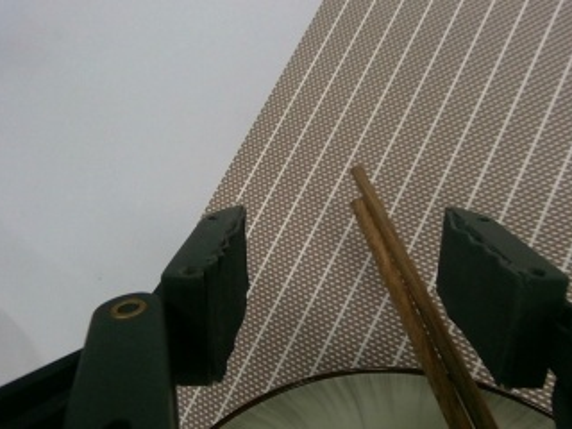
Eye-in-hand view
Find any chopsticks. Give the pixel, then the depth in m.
column 395, row 276, 0.105 metres

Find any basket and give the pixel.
Basket not visible

